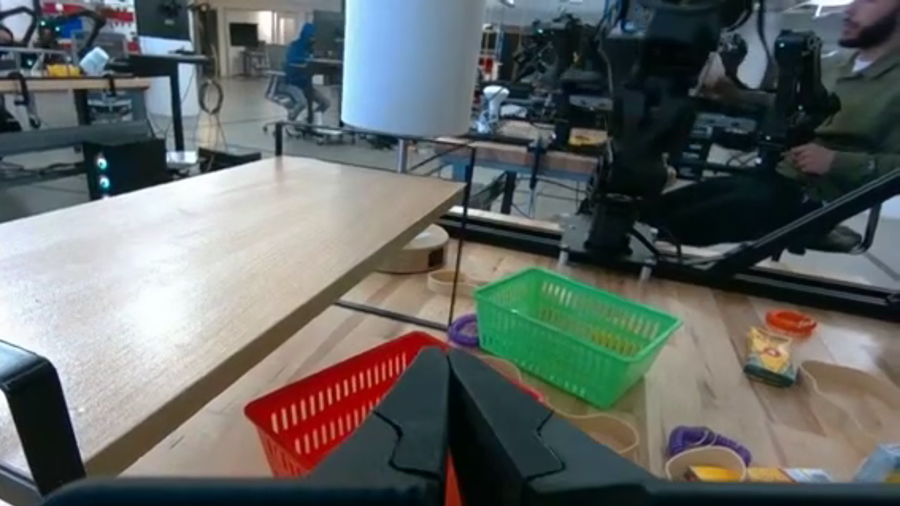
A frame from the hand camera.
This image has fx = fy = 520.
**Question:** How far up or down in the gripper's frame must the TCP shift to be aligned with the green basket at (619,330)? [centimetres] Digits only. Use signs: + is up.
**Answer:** -14.6

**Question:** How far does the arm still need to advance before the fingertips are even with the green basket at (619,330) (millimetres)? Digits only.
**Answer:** 347

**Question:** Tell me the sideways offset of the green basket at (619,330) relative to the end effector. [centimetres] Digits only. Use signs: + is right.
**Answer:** 20.1

